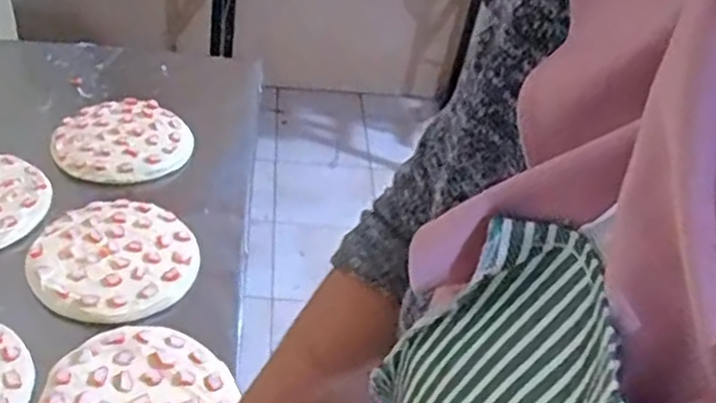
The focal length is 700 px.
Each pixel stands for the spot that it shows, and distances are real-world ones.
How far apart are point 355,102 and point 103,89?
5.154 feet

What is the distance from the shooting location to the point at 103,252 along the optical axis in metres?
0.796

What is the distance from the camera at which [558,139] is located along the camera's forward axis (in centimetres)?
22.5

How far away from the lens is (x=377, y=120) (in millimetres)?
2582

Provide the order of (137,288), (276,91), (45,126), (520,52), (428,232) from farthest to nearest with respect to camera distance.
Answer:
(276,91)
(45,126)
(137,288)
(520,52)
(428,232)

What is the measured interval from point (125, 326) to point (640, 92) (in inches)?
25.35

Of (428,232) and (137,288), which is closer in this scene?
(428,232)

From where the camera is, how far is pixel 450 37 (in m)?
2.583

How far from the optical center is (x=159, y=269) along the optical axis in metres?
0.791

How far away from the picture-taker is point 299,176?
87.75 inches

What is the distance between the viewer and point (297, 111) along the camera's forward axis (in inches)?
98.21

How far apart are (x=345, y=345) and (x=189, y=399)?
1.105 ft

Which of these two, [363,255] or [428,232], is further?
[363,255]

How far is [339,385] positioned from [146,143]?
0.690m

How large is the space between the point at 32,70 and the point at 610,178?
1.124m

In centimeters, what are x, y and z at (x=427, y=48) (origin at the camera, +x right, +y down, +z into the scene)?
(22.2, -53.1, 263.4)

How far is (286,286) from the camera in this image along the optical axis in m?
1.831

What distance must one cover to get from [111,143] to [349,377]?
2.293 ft

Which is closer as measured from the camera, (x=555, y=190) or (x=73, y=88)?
(x=555, y=190)

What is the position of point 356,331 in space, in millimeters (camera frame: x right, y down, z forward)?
(-2, 75, 406)

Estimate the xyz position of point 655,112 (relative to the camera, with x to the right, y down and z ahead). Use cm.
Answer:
(6.3, -1.8, 17.1)

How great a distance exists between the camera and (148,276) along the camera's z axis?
77.3 cm

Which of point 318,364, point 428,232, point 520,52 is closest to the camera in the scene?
point 428,232
